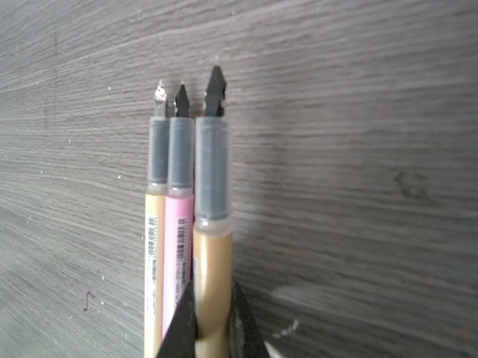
* **jaw alignment to the tan pen @ (212, 258):** left: 0 centimeters / up: 3 centimeters
